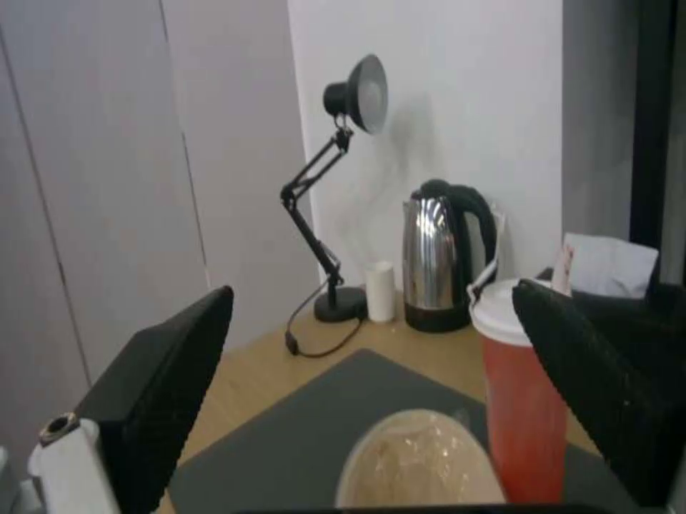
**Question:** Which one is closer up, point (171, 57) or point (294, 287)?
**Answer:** Looking at point (171, 57) and point (294, 287), the camera sits closer to point (171, 57).

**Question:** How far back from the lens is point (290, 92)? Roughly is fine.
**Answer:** Point (290, 92) appears at a camera distance of 1221 mm.

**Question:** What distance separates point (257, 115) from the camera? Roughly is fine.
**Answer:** Point (257, 115) is at a depth of 1193 mm.

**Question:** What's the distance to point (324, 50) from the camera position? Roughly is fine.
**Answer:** The z-distance from the camera to point (324, 50) is 1076 mm.

